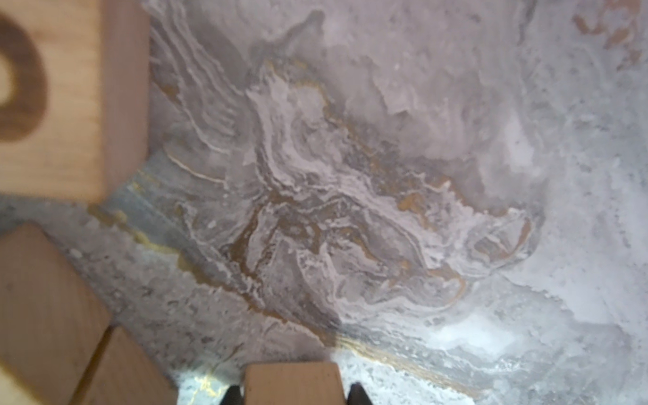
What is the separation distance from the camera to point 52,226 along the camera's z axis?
69mm

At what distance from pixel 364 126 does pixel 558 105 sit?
59 mm

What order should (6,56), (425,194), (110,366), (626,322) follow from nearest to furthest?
1. (6,56)
2. (110,366)
3. (425,194)
4. (626,322)

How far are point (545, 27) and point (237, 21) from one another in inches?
3.12

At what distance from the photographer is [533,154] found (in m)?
0.102

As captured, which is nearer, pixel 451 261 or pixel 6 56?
pixel 6 56

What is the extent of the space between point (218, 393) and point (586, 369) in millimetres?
156

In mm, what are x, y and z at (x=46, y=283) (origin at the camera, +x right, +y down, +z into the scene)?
(-60, 16, 62)

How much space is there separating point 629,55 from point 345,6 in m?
0.086

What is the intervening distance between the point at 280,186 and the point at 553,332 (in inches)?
4.87

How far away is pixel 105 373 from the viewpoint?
0.067m

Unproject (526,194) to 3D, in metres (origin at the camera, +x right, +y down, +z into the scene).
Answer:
(0.063, -0.002, 0.106)

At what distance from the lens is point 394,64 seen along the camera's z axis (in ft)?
0.269

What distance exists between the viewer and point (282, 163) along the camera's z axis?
8.1 centimetres

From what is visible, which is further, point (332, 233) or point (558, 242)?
point (558, 242)

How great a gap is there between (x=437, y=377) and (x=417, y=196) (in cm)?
7.1

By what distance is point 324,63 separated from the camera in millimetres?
77

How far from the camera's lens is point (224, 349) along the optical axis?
92 millimetres

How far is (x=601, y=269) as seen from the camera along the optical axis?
127mm

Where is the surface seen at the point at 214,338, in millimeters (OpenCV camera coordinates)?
(-33, 38, 90)

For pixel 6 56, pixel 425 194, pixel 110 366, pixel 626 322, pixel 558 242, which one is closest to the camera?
pixel 6 56

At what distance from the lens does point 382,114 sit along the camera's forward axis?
0.085 m

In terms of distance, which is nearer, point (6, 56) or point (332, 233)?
point (6, 56)
